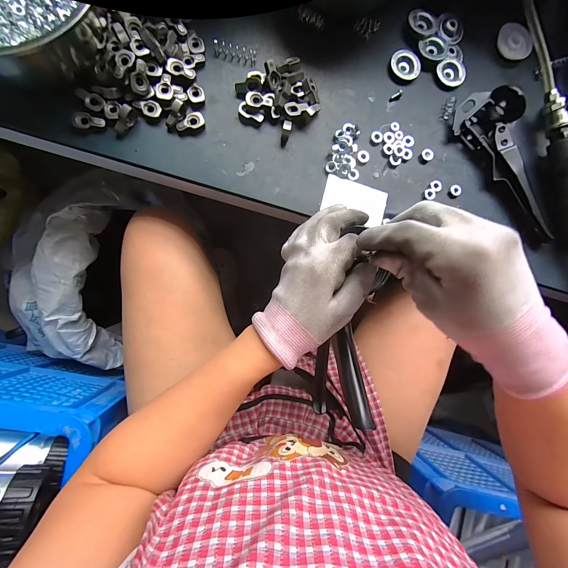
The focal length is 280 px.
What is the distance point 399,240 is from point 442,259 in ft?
0.092

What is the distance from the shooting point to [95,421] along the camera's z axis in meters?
0.368

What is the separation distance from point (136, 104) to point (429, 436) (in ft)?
2.726

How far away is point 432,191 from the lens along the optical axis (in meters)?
0.338

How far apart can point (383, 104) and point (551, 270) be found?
0.994ft

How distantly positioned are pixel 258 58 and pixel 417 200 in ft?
0.821

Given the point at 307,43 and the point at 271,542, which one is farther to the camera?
the point at 307,43

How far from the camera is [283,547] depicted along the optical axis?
0.543 ft

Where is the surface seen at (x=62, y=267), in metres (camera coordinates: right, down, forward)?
(-0.324, -0.025, 0.410)

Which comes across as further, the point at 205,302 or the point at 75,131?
the point at 205,302

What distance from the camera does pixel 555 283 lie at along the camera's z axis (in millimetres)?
363

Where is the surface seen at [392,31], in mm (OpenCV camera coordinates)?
(135, -315, 349)

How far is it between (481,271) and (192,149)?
11.42 inches

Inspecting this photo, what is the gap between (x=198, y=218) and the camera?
2.138 ft

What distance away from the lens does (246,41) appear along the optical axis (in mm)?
322

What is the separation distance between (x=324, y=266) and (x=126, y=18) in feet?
1.052

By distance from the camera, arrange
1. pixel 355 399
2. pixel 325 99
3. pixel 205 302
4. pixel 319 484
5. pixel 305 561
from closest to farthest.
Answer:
pixel 305 561
pixel 319 484
pixel 355 399
pixel 325 99
pixel 205 302

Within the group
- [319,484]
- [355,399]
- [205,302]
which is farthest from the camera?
[205,302]

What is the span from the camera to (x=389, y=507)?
0.211 metres

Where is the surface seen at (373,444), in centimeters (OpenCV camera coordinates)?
(12.0, 21.6, 37.7)

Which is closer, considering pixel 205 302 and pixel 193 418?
pixel 193 418

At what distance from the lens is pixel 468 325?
6.87 inches

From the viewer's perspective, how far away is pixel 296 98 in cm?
31.3
